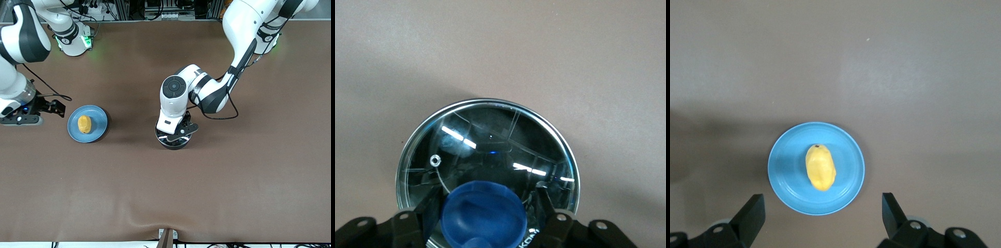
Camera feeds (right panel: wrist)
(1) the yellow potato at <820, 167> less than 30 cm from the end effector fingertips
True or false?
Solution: True
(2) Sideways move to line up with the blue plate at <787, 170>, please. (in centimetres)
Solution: Left: 9.1 cm
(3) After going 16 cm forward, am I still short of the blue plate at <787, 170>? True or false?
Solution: True
